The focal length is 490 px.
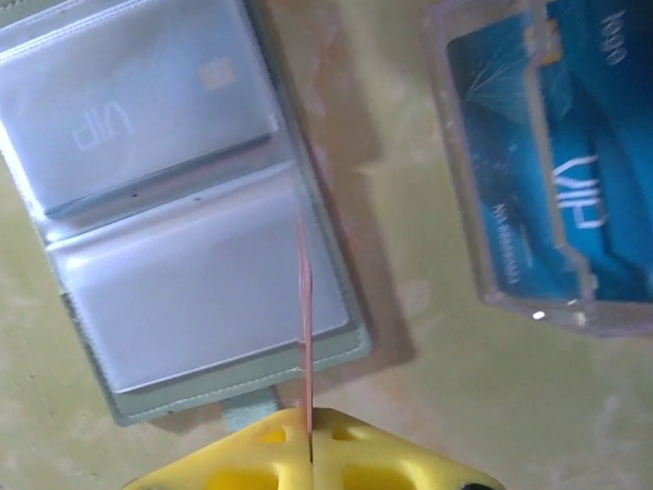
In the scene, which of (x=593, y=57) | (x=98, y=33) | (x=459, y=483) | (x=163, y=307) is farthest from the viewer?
(x=163, y=307)

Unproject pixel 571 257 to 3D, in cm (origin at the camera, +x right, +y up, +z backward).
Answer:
(7.5, -0.4, -15.4)

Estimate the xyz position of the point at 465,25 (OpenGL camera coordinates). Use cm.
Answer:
(4.6, 7.3, -16.4)

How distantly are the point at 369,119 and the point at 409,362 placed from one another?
0.302ft

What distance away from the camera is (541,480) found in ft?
0.66

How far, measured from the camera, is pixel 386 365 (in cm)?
19.0

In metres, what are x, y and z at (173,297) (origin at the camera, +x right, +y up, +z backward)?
(-0.056, -0.019, -0.176)

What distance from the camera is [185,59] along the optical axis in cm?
15.8

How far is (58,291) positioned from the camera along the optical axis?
18.4 cm

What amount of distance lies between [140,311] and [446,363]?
4.60 inches

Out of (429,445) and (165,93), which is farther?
(429,445)

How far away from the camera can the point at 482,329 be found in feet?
0.61

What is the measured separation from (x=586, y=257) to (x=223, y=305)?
0.12m

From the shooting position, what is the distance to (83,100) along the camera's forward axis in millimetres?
160

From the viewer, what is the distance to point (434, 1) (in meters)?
0.16

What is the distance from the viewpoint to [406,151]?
6.83 inches

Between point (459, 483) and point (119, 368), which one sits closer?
point (459, 483)

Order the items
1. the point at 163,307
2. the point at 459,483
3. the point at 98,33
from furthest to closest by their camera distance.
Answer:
the point at 163,307, the point at 98,33, the point at 459,483

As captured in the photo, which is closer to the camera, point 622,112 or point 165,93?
point 622,112

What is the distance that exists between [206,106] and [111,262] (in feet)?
0.22

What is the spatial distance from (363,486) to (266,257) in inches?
4.30

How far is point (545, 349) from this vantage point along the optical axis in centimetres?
18.9
